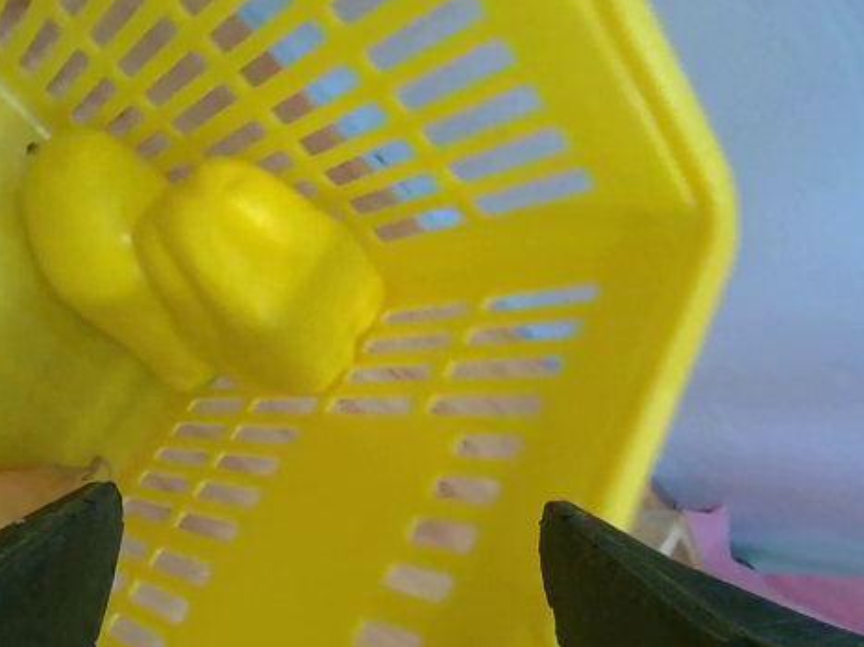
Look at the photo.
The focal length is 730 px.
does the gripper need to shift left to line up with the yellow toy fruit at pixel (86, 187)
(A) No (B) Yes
B
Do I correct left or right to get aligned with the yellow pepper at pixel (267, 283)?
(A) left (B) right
A
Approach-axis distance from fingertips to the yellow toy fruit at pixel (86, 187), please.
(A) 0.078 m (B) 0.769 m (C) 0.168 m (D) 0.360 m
C
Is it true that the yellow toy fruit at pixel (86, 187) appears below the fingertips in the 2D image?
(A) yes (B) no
B
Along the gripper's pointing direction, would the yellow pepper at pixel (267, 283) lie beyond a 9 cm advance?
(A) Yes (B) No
A
